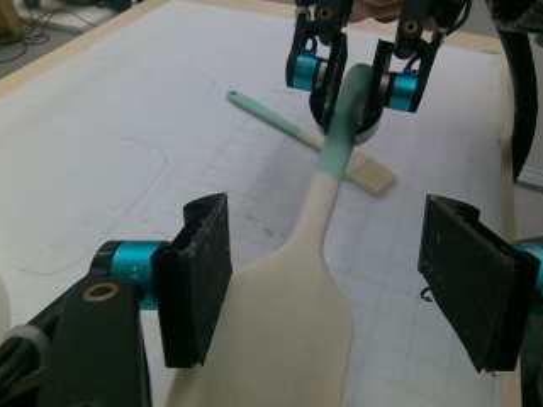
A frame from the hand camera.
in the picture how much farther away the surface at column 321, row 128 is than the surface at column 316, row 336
5.3 cm
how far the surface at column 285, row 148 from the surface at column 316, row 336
25.0 cm
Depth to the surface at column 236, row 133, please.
35.5 cm
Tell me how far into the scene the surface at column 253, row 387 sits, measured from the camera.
8.0 cm
